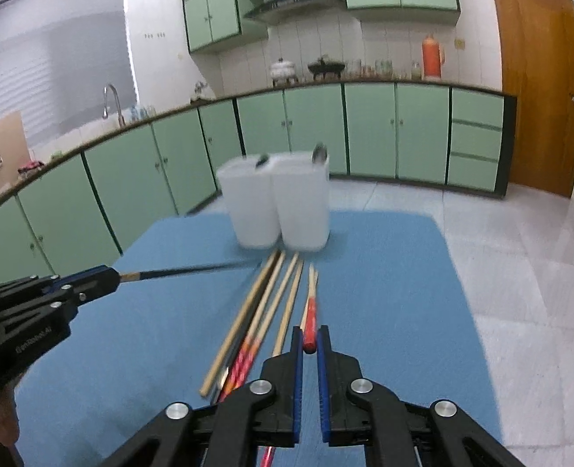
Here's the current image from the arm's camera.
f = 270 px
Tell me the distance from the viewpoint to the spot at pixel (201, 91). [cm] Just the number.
226.1
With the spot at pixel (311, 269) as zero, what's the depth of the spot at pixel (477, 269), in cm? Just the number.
62.8
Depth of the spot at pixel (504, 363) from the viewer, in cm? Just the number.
57.6
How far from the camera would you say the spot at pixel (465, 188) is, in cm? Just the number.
159.6
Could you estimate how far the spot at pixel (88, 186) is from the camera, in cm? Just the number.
116.6
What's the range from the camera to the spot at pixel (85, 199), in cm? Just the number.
115.5
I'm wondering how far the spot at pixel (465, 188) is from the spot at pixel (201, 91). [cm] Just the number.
240.9
